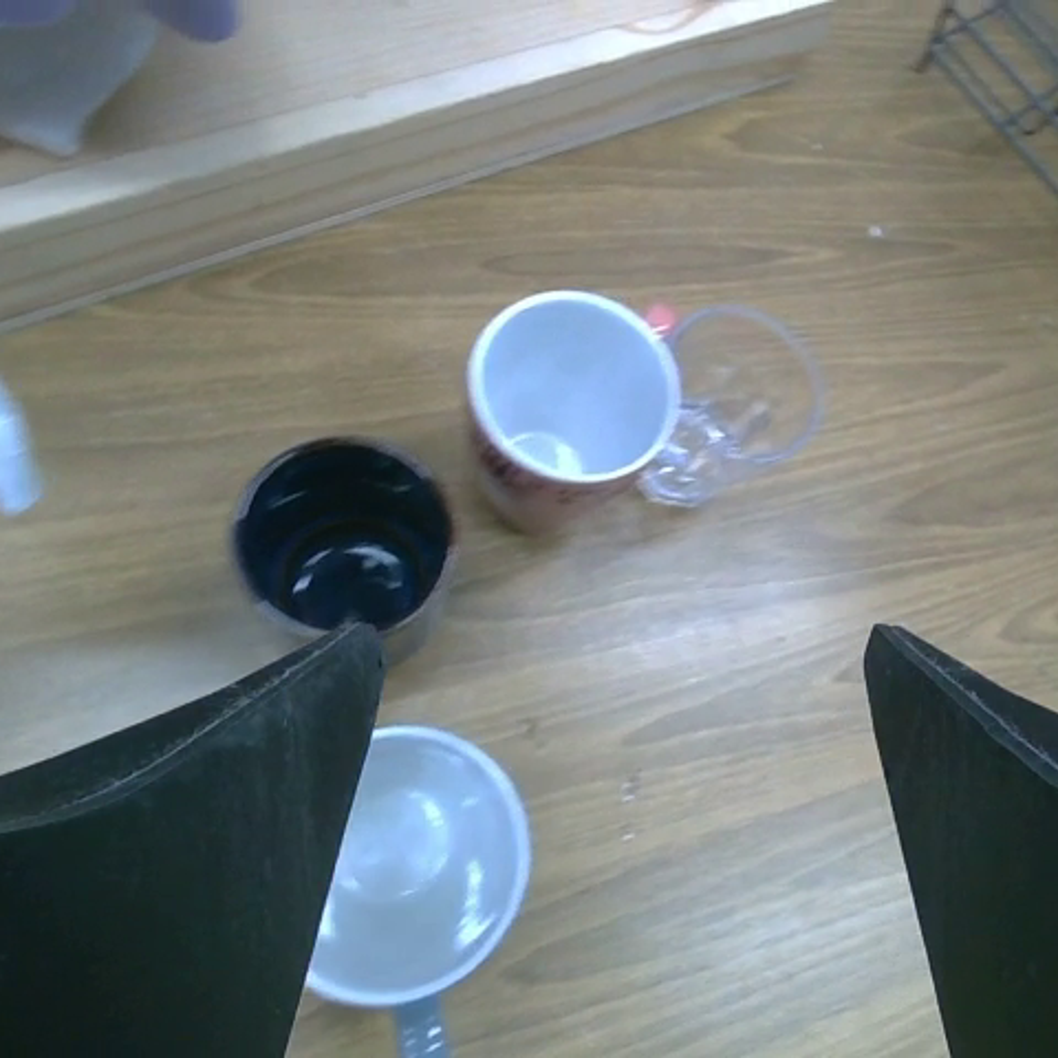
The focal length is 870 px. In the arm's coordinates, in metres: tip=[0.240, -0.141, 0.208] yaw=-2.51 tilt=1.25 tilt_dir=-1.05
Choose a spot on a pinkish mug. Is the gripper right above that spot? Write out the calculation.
Pinkish mug: pixel (571, 375)
Going straight down, the gripper lands at: (484, 761)
Gap right in the picture ≈ 0.016 m
Gap up in the picture ≈ 0.132 m
Picture right, in the arm's axes = (cos(yaw), sin(yaw)) = (cos(-2.51), sin(-2.51)) = (-0.807, -0.590)
Picture up, in the arm's axes = (-sin(yaw), cos(yaw)) = (0.590, -0.807)
Move = gap right * picture right + gap up * picture up = 0.016 * (-0.807, -0.590) + 0.132 * (0.590, -0.807) = (0.065, -0.116) m
Target = tip + move = (0.240, -0.141) + (0.065, -0.116) = (0.305, -0.257) m
Length of the move = sqrt(0.065^2 + (-0.116)^2) = 0.133 m
Lined up (within 0.02 m)? 0.133 >= 0.02, so no
